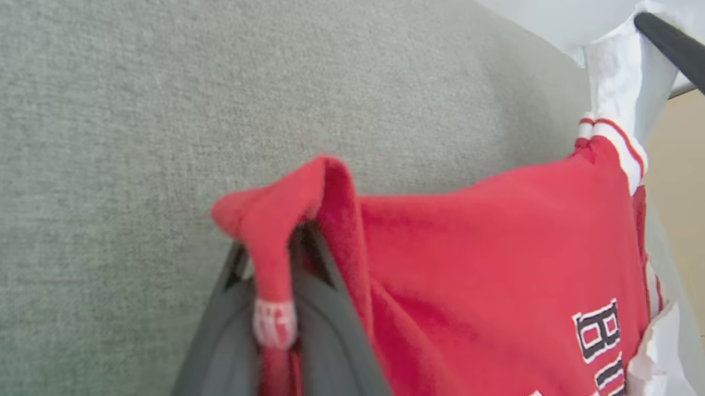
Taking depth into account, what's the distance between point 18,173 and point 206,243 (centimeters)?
5.0
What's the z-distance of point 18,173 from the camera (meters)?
0.094
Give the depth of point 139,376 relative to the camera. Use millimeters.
102
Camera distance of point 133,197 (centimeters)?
11.2
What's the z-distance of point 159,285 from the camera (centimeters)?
11.1
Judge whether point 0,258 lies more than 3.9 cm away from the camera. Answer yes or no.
Yes
